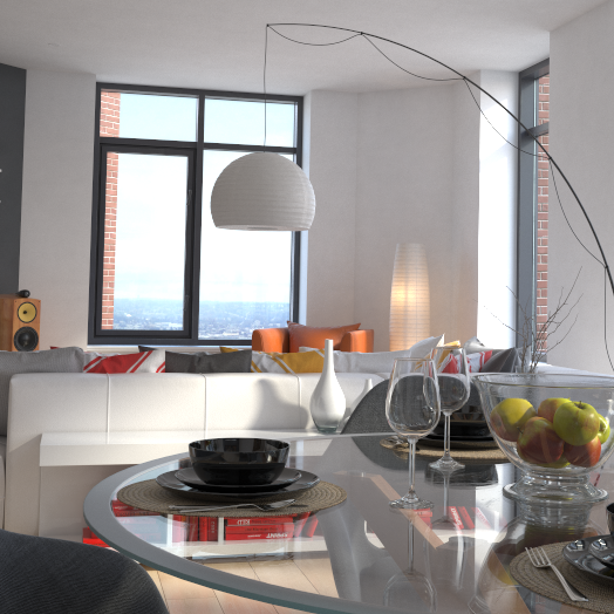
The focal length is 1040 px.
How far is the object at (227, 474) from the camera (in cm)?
164.5
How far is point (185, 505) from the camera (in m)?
1.640
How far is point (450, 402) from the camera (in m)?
1.918
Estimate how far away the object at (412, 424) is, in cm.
158.3
